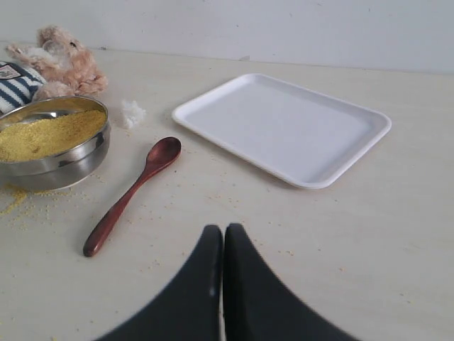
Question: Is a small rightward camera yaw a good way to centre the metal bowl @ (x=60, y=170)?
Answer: no

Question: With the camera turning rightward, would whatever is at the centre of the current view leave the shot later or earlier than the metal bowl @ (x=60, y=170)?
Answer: later

